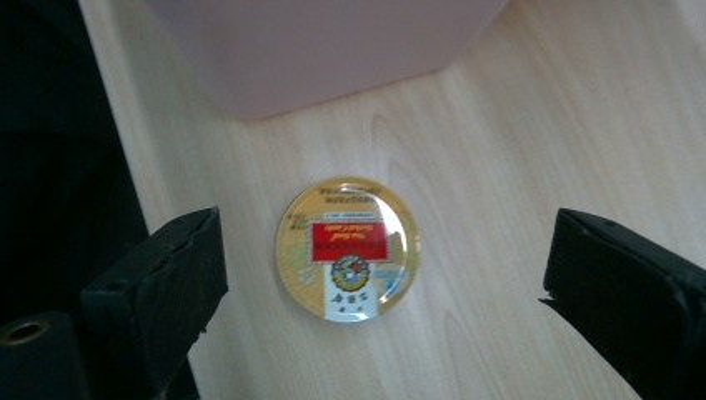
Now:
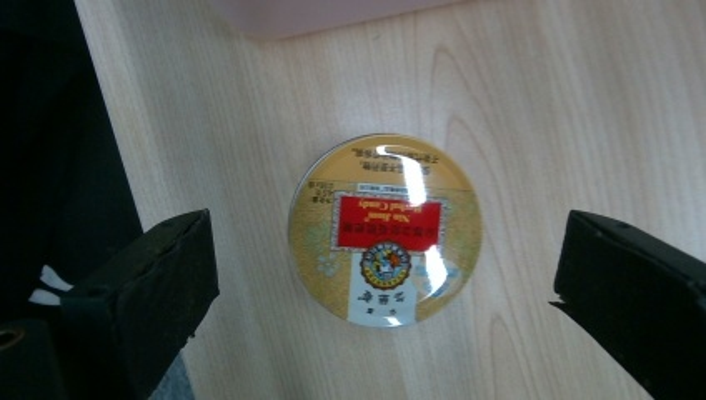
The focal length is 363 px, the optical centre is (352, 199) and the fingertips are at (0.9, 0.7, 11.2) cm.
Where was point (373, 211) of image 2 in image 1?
[337, 232]
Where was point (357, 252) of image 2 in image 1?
[327, 264]
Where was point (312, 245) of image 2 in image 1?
[293, 262]
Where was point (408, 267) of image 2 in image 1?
[367, 272]
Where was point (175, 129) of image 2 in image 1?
[185, 189]
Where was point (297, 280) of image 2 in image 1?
[283, 291]
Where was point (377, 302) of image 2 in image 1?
[346, 302]
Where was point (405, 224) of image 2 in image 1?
[361, 240]
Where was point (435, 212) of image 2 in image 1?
[382, 229]
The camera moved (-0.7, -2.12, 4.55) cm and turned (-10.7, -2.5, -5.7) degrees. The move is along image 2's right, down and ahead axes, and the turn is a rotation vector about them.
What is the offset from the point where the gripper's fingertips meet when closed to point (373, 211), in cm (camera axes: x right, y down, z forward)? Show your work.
In image 1: (337, 232)
Lens distortion: small
Corrected for the turn = (337, 232) rotated by (10.7, 2.5, 5.7) degrees = (353, 163)
Disparity in y = 163 - 211 = -48 px
Pixels from centre = 163 - 199 = -36 px
Depth = (focal length * move down - pixels from centre * move ahead) / disparity = (363 * (-2.12) - (-36) * 4.55) / (-48) = (-769.56 - (-163.8)) / (-48) = -605.76 / (-48) = 12.6 cm
Right of the camera = (x - centre x) * depth / focal length = (373 - 352) * 12.6 / 363 = 0.7 cm
Down from the camera = (y - centre y) * depth / focal length = (211 - 199) * 12.6 / 363 = 0.4 cm
Offset = (right, down, depth) - fingertips = (0.7, 0.4, 12.6) - (0.9, 0.7, 11.2) = (-0.2, -0.3, 1.4) cm
Between the fingers? maybe
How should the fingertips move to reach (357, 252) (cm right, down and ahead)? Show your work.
In image 1: (327, 264)
Lens distortion: small
Corrected for the turn = (327, 264) rotated by (10.7, 2.5, 5.7) degrees = (340, 194)
Disparity in y = 194 - 252 = -58 px
Pixels from centre = 194 - 199 = -5 px
Depth = (focal length * move down - pixels from centre * move ahead) / disparity = (363 * (-2.12) - (-5) * 4.55) / (-58) = (-769.56 - (-22.75)) / (-58) = -746.81 / (-58) = 12.9 cm
Right of the camera = (x - centre x) * depth / focal length = (357 - 352) * 12.9 / 363 = 0.2 cm
Down from the camera = (y - centre y) * depth / focal length = (252 - 199) * 12.9 / 363 = 1.9 cm
Offset = (right, down, depth) - fingertips = (0.2, 1.9, 12.9) - (0.9, 0.7, 11.2) = (-0.7, 1.2, 1.7) cm
Between the fingers? maybe
